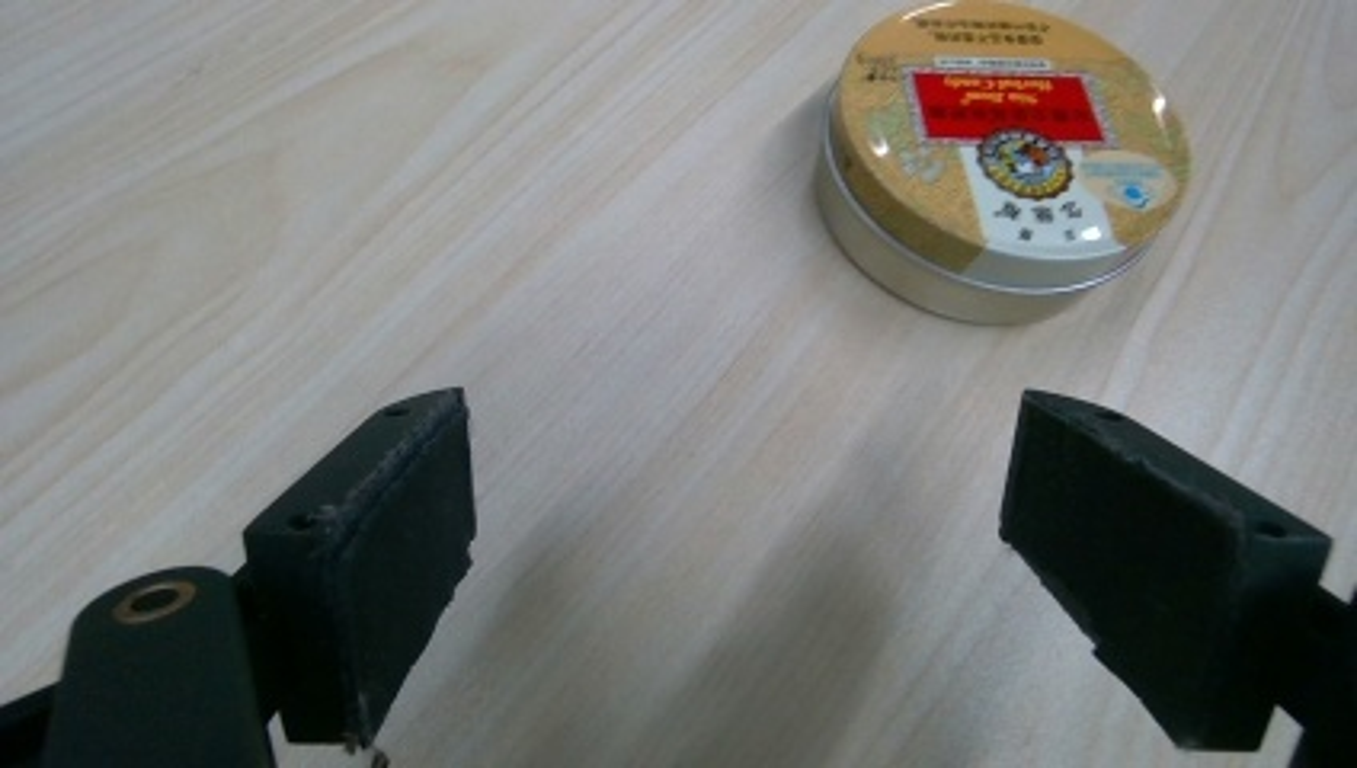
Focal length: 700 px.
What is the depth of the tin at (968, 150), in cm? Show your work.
Actual size ≈ 6.6 cm
Edge pixels: (835, 84), (1150, 241)
Size in the image = √((1150 − 835)² + (241 − 84)²) = 352 px
Distance = focal length × actual size / size in the image = 700 × 6.6 / 352 = 13.1 cm
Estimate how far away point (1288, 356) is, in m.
0.147
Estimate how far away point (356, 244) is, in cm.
14.5
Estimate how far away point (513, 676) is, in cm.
11.3
